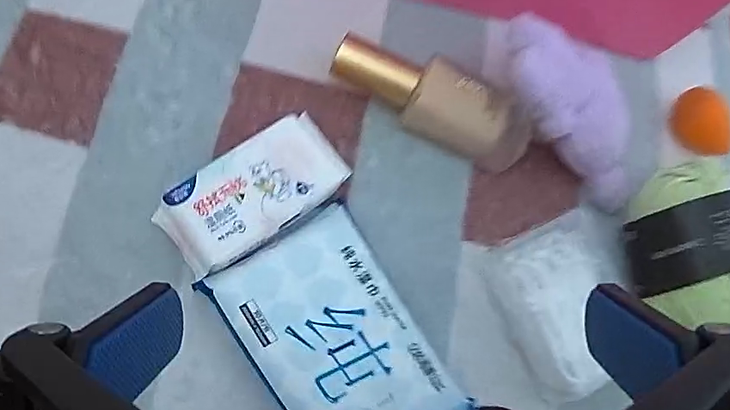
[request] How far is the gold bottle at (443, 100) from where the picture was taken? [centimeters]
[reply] Approximately 32.2 cm.
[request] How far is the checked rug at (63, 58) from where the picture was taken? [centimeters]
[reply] Approximately 30.7 cm.
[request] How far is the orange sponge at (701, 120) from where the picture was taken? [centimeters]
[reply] Approximately 37.2 cm.
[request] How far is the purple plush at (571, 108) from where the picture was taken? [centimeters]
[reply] Approximately 31.5 cm.
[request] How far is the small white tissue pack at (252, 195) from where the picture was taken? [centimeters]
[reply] Approximately 28.8 cm.
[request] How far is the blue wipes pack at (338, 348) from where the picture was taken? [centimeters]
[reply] Approximately 27.8 cm.
